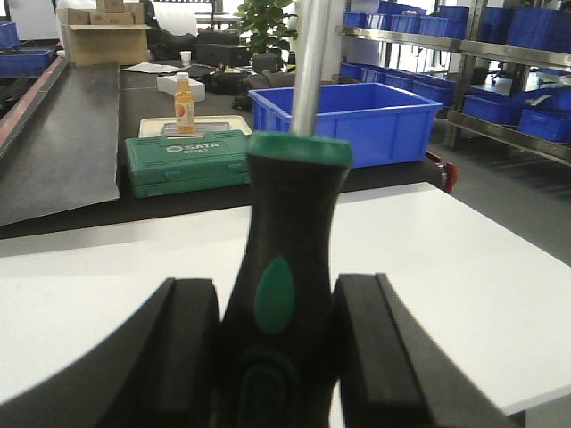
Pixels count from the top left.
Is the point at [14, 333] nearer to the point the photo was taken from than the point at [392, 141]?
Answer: Yes.
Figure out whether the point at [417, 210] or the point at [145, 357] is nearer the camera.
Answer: The point at [145, 357].
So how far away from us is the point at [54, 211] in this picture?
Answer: Approximately 35.5 inches.
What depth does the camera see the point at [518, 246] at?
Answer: Approximately 37.2 inches.
